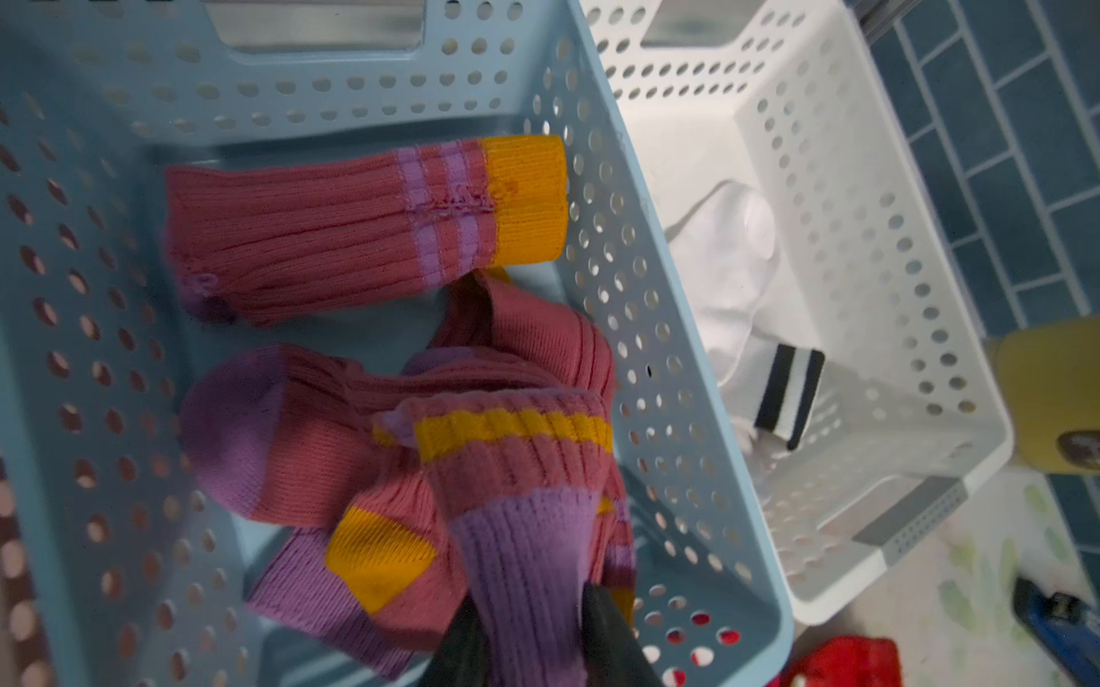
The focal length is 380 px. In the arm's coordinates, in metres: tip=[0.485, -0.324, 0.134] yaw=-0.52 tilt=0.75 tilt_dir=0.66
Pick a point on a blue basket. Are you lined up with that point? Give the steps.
Blue basket: at (333, 95)
Spot straight below the gripper: (538, 584)
Error right in the image ≈ -0.072 m
Error up in the image ≈ 0.178 m
Image right, in the arm's axes = (cos(yaw), sin(yaw)) = (cos(-0.52), sin(-0.52)) = (0.868, -0.497)
Image up, in the arm's axes = (-sin(yaw), cos(yaw)) = (0.497, 0.868)
Move = error right * image right + error up * image up = -0.072 * (0.868, -0.497) + 0.178 * (0.497, 0.868) = (0.026, 0.190) m
Goal = tip + move = (0.485, -0.324) + (0.026, 0.190) = (0.511, -0.134) m
Distance to move = sqrt(0.026^2 + 0.190^2) = 0.192 m
Lined up (within 0.02 m)? 0.192 >= 0.02, so no
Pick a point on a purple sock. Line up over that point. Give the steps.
Purple sock: at (523, 535)
Spot straight below the gripper: (538, 584)
Error right in the image ≈ -0.007 m
Error up in the image ≈ 0.014 m
Image right, in the arm's axes = (cos(yaw), sin(yaw)) = (cos(-0.52), sin(-0.52)) = (0.868, -0.497)
Image up, in the arm's axes = (-sin(yaw), cos(yaw)) = (0.497, 0.868)
Move = error right * image right + error up * image up = -0.007 * (0.868, -0.497) + 0.014 * (0.497, 0.868) = (0.001, 0.016) m
Goal = tip + move = (0.485, -0.324) + (0.001, 0.016) = (0.486, -0.308) m
Distance to move = sqrt(0.001^2 + 0.016^2) = 0.016 m
Lined up already (within 0.02 m)? 0.016 < 0.02, so yes
